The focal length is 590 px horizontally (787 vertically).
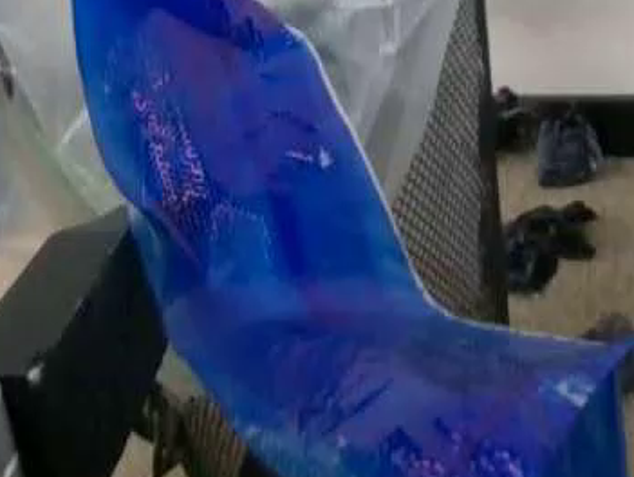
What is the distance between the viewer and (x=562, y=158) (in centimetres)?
54.7

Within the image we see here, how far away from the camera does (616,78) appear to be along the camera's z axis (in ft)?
1.695

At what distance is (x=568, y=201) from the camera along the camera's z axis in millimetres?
524

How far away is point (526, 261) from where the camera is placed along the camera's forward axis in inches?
18.96

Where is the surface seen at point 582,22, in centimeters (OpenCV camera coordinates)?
(25.0, -15.2, 51.5)

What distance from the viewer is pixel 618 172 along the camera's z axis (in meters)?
0.527

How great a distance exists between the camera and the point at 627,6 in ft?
1.584

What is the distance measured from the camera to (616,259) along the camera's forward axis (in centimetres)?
45.8

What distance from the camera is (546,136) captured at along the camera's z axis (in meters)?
0.564

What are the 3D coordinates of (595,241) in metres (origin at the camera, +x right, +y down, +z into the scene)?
(0.239, 0.002, 0.479)

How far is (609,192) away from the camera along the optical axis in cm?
51.2
